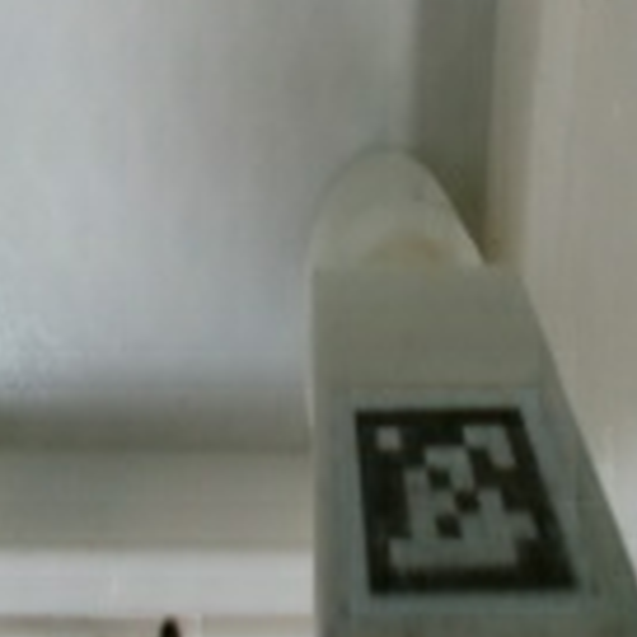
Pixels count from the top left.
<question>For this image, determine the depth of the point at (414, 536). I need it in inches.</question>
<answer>2.7</answer>
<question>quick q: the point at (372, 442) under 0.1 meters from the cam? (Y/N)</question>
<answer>Y</answer>
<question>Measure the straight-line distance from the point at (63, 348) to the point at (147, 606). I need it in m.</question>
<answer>0.035</answer>
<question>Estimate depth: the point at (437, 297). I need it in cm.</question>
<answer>10.0</answer>
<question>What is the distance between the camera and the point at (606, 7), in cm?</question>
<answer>11.2</answer>
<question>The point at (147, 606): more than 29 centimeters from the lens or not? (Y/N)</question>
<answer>N</answer>
